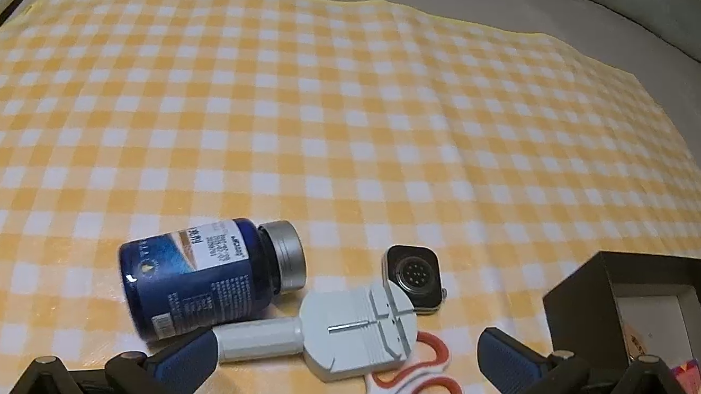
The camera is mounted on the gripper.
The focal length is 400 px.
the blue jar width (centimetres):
4.9
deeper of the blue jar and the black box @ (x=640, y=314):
black box
